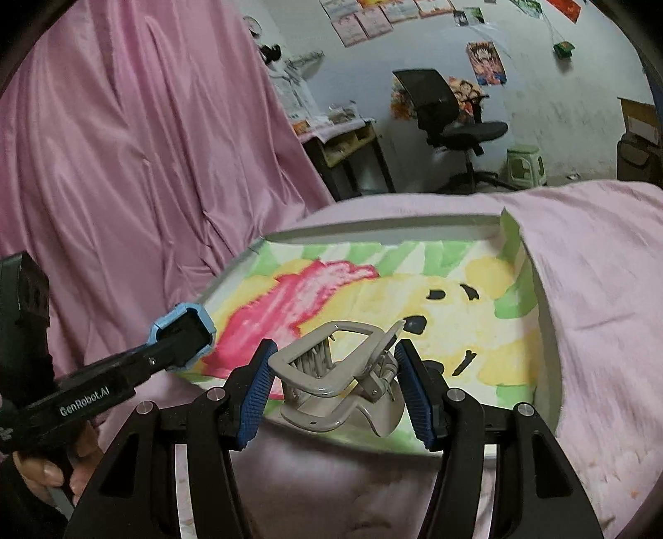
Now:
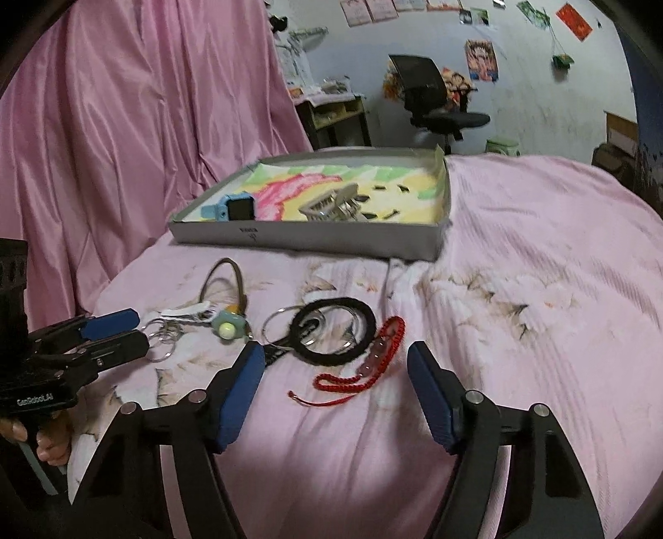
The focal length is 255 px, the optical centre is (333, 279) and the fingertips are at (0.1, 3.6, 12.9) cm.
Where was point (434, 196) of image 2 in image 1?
[519, 313]
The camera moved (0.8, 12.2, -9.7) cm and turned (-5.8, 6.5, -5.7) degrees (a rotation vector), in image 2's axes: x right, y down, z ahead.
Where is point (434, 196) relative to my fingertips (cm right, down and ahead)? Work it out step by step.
In image 1: (519, 313)
Lens distortion: too large to triangulate
Depth by eye ≈ 27.6 cm
Right of the camera ≈ 12.0 cm
Down from the camera ≈ -9.9 cm
Offset = (right, down, depth) − fingertips = (12.0, -9.9, 27.6) − (0.1, 3.6, 12.9) = (11.9, -13.5, 14.7) cm
Would the fingertips close on that exact spot? no
